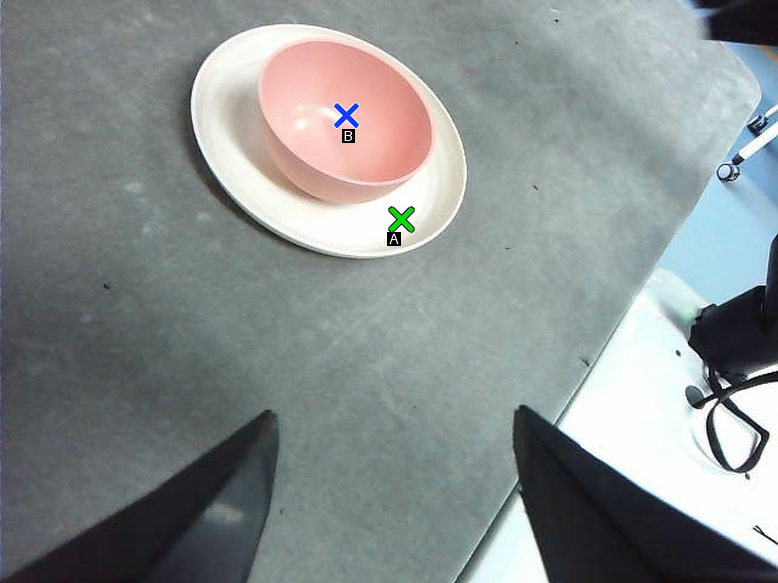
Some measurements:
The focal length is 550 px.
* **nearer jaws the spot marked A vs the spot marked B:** spot marked A
